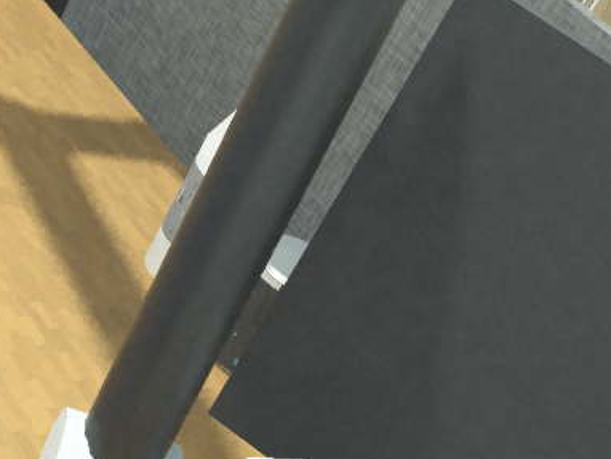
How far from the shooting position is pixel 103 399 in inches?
26.55

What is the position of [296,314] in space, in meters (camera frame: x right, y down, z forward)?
(-0.005, 0.052, 0.756)

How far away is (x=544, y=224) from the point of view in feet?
2.212

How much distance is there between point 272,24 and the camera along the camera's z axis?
53.55 inches

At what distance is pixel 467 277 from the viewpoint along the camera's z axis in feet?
2.306

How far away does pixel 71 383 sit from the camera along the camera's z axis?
3.099 ft

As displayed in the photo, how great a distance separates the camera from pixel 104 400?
673 mm

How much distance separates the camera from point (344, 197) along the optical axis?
28.22 inches

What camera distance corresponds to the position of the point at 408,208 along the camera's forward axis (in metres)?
0.703

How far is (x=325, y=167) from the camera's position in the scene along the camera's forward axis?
4.334ft
